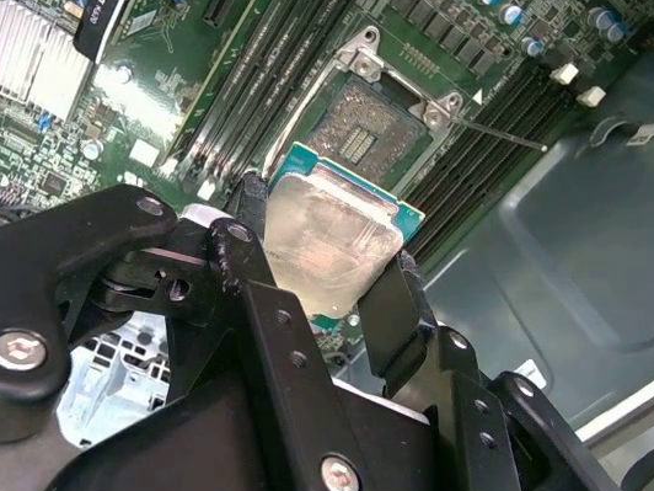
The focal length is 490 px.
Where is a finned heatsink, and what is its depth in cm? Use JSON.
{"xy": [31, 64], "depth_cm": 23.3}
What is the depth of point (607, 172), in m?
0.233
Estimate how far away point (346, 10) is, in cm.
22.9
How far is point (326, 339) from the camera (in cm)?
34.5
